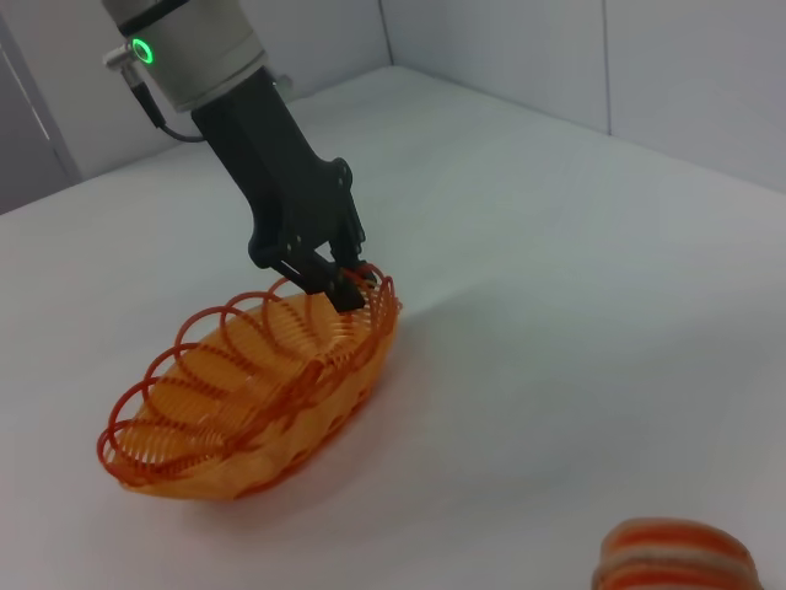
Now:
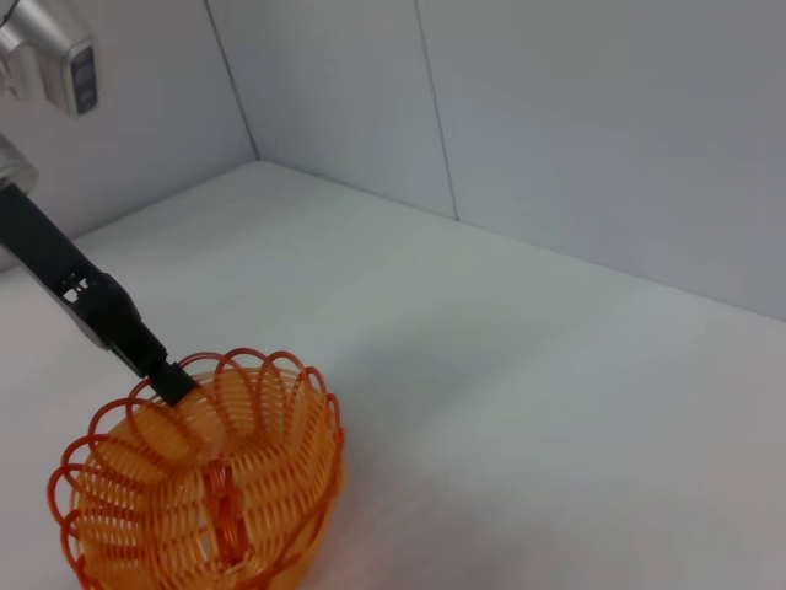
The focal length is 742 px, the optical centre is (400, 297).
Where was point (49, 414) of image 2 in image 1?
[192, 293]
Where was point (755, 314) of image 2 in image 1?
out of view
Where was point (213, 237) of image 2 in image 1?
[347, 140]
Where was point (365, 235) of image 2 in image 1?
[506, 146]
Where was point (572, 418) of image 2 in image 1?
[740, 345]
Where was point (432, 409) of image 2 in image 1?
[581, 323]
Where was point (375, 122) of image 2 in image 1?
[530, 24]
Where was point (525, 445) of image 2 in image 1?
[685, 367]
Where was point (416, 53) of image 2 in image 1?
out of view
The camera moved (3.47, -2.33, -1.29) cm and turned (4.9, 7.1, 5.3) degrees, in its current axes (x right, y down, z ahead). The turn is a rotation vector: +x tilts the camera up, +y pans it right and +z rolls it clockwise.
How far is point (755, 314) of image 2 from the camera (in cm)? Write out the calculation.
Same point in image 1: out of view, so can't triangulate
Estimated depth ~ 46.8 cm
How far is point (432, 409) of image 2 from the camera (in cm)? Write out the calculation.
Same point in image 1: (581, 323)
Lens distortion: small
Corrected for the turn = (581, 323) rotated by (-4.9, -7.1, -5.3) degrees = (491, 373)
Disparity in x = 491 - 432 = 59 px
Pixels from centre = 491 - 400 = 91 px
Depth = (focal length * move right - pixels from centre * move ahead) / disparity = (742 * 3.47 - 91 * (-1.29)) / 59 = (2574.74 - (-117.39)) / 59 = 2692.13 / 59 = 45.6 cm
